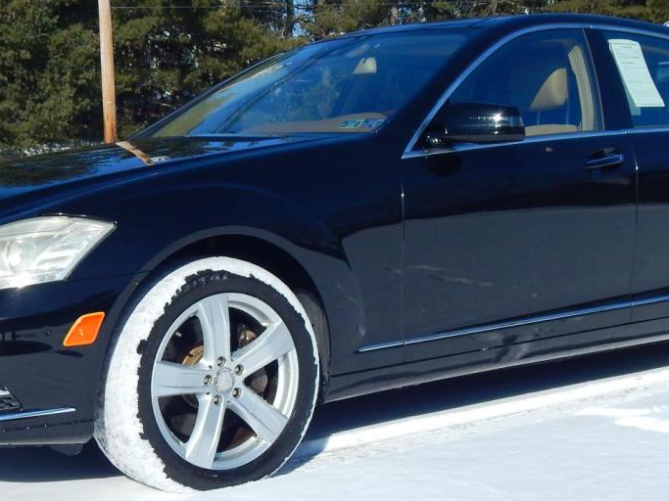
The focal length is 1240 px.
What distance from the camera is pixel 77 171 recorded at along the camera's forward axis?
3.96 meters

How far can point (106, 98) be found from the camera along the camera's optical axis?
23.3m

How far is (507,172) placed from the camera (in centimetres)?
440

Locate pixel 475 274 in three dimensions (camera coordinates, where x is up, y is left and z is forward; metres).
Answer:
(-0.08, -0.49, 4.30)

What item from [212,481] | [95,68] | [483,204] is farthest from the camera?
[95,68]

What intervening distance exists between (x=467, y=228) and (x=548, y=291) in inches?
19.2

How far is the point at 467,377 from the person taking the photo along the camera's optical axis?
5.44 metres

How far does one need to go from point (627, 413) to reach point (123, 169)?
2069 millimetres

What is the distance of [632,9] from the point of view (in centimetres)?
3988

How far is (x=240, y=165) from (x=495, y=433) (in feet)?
4.32

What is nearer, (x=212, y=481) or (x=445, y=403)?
(x=212, y=481)

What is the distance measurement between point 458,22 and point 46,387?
2.41 m

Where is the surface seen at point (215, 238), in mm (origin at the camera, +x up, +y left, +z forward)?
(36, 360, 3753)

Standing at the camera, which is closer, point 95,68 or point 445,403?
point 445,403

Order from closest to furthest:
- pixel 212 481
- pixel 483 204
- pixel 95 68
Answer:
1. pixel 212 481
2. pixel 483 204
3. pixel 95 68

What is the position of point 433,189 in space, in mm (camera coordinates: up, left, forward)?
(204, -332, 4183)

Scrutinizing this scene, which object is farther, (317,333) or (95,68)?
(95,68)

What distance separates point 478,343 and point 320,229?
2.61 ft

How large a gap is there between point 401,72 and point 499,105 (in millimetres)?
409

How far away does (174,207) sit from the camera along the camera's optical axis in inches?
143

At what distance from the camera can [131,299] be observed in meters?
3.53

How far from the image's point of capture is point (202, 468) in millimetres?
3625

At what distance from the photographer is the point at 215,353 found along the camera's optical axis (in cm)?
366
